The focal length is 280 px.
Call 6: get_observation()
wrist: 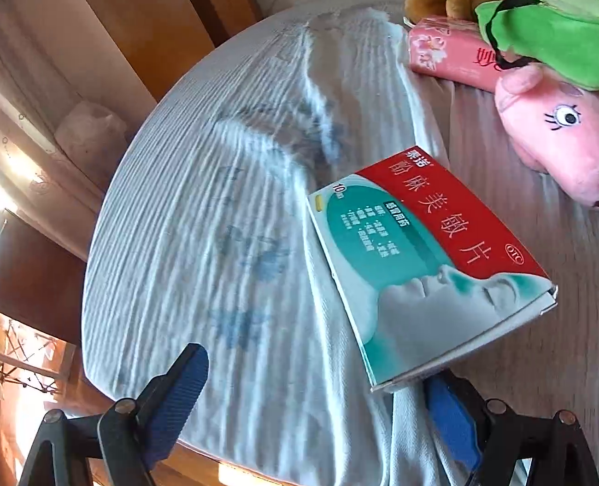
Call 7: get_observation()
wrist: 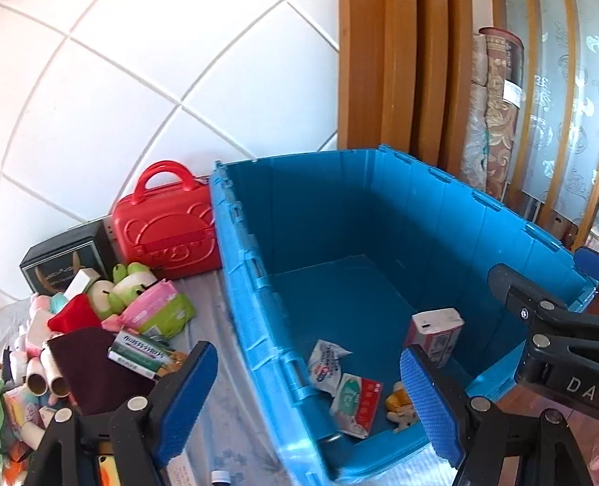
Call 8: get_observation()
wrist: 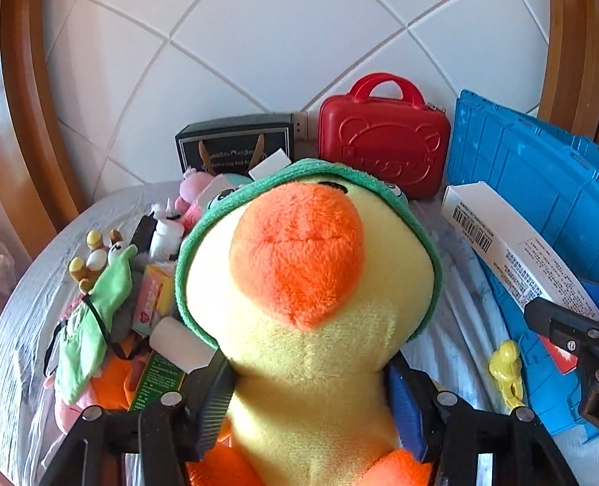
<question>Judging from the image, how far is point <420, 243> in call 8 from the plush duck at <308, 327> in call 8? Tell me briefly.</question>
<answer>Close to 55 millimetres.</answer>
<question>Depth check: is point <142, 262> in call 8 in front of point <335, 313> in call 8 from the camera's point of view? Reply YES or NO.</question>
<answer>NO.</answer>
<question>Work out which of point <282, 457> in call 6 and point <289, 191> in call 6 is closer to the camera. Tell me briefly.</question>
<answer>Going with point <282, 457> in call 6.</answer>
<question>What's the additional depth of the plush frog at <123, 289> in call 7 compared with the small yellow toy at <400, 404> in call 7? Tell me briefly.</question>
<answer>Depth difference is 155 millimetres.</answer>
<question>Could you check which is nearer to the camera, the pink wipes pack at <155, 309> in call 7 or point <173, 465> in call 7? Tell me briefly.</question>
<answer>Going with point <173, 465> in call 7.</answer>
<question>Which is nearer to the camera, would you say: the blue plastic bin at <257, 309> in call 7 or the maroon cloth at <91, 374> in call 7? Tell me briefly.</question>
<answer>The blue plastic bin is closer to the camera.</answer>
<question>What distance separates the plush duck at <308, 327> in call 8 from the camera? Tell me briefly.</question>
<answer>I'd say 84 millimetres.</answer>
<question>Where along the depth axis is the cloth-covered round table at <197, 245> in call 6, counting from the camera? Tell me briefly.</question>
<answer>About 179 millimetres.</answer>
